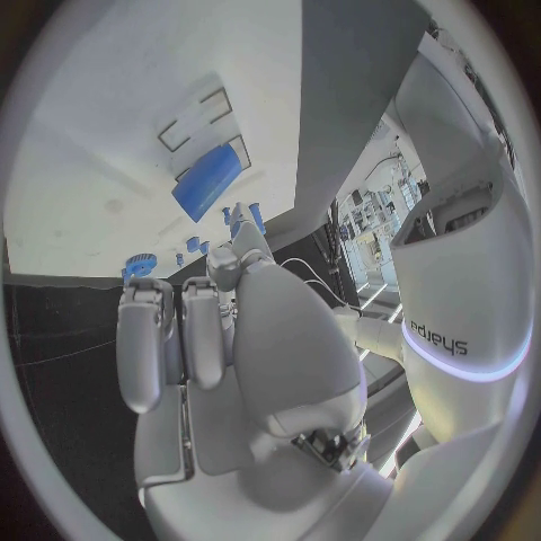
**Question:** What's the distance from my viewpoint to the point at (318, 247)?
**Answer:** 76.4 centimeters.

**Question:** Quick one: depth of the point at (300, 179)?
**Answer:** 24.6 centimeters.

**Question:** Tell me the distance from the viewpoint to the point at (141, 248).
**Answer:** 20.4 centimeters.

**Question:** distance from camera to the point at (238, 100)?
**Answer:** 9.4 centimeters.

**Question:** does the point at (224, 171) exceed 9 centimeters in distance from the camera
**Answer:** Yes.

